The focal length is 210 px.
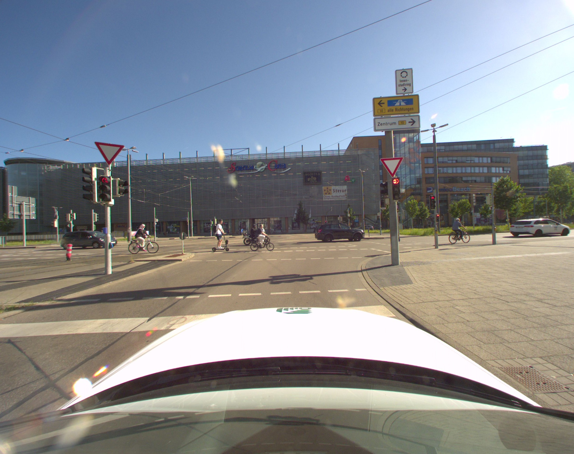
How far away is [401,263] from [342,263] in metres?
2.18

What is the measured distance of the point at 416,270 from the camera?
6806 mm

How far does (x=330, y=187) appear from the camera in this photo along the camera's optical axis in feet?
204

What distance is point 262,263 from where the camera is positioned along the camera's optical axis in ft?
29.6

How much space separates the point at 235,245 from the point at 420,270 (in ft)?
47.8

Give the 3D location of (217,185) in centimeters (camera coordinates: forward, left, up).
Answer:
(6398, 2180, 1185)

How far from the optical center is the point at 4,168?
68.9 metres

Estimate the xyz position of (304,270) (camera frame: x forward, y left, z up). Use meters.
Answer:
(7.66, -0.47, -1.56)

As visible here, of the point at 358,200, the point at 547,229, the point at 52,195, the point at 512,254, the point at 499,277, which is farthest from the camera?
the point at 52,195

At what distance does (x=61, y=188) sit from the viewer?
69.8 metres

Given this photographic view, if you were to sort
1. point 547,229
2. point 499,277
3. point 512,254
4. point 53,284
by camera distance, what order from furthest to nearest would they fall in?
point 547,229, point 512,254, point 53,284, point 499,277

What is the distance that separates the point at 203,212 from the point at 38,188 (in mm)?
53381

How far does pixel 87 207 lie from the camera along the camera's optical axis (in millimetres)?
66119

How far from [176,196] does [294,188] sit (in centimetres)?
3575

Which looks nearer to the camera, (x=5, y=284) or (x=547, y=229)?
(x=5, y=284)

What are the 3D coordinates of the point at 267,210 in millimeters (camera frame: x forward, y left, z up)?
(63183, 6795, 4536)

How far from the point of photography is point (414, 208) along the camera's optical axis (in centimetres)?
4260

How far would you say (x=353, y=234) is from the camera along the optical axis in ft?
63.9

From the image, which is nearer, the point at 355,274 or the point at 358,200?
the point at 355,274

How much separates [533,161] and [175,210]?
11891 centimetres

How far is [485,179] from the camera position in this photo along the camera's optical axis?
6707cm

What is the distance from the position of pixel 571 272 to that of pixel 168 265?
40.9 feet

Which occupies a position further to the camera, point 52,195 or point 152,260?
point 52,195
